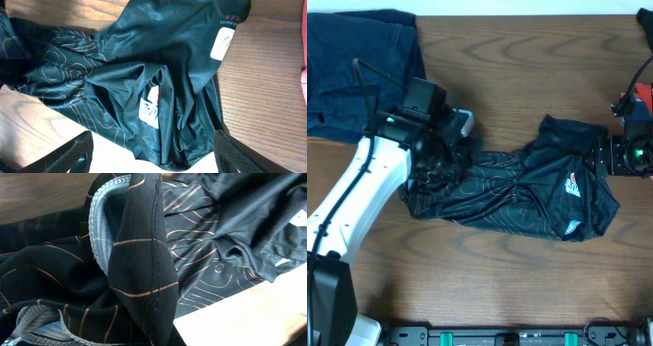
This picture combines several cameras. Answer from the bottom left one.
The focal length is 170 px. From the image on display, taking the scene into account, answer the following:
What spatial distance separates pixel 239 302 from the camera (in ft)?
0.881

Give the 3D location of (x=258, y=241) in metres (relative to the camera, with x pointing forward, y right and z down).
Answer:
(0.258, 0.163, -0.028)

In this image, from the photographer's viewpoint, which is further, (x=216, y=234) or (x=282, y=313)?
(x=282, y=313)

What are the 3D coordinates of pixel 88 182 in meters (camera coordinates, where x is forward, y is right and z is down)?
(0.170, -0.066, -0.079)

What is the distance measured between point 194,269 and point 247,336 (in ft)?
0.594

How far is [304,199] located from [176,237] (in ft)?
0.709

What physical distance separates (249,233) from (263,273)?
0.234 ft

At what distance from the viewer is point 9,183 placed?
15.0 centimetres

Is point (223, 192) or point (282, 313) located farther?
point (282, 313)

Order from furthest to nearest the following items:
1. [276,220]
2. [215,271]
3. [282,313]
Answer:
[282,313] > [276,220] > [215,271]

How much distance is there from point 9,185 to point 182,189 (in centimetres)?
17.3

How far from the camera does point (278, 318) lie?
1.011 feet

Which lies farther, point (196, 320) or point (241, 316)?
point (241, 316)

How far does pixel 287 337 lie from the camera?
1.073ft

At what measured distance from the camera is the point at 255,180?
23.8cm

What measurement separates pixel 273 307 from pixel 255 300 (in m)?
0.051

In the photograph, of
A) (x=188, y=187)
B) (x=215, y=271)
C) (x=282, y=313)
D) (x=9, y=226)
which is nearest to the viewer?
(x=9, y=226)

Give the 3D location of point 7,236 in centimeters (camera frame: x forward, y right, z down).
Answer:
(15.4, -13.6, -2.1)

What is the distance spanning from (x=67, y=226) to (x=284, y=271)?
1.118ft

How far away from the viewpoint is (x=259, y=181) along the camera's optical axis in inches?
9.43

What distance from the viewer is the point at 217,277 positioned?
0.790ft

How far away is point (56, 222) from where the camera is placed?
0.166 metres

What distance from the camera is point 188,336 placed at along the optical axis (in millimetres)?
247
